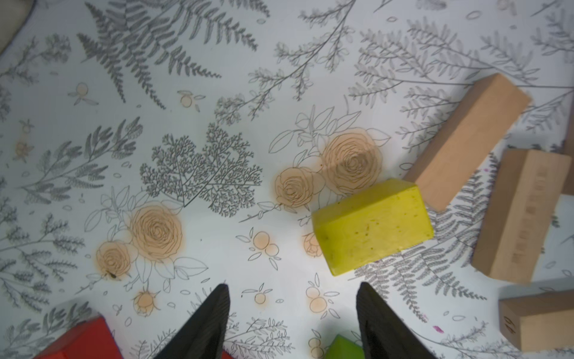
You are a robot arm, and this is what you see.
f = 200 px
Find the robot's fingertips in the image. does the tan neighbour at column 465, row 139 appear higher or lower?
In the image, the tan neighbour at column 465, row 139 appears higher than the robot's fingertips.

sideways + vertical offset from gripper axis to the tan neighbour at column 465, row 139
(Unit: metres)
Shift 0.101m to the right and 0.054m up.

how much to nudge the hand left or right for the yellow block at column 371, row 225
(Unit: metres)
Something like 0.044m to the right.

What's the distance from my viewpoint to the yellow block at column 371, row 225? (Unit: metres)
About 0.110m from the camera.

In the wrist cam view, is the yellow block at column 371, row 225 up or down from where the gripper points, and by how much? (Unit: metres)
About 0.017m up.

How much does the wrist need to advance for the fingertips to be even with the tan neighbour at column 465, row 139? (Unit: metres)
About 0.051m along the axis.

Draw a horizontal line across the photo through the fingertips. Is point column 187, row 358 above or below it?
In the photo, point column 187, row 358 is below the fingertips.

